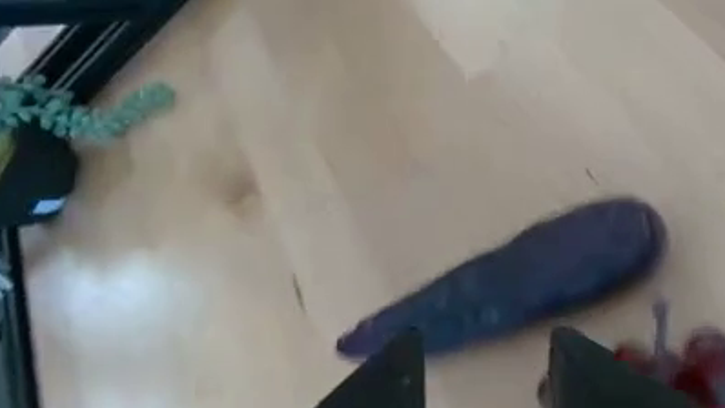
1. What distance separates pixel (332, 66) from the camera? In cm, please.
The depth is 38.1 centimeters.
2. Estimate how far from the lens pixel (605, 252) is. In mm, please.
Maybe 212 millimeters.
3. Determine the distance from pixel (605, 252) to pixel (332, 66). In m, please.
Best guess: 0.225 meters.
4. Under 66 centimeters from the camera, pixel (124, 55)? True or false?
True.
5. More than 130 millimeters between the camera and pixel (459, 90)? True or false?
True.
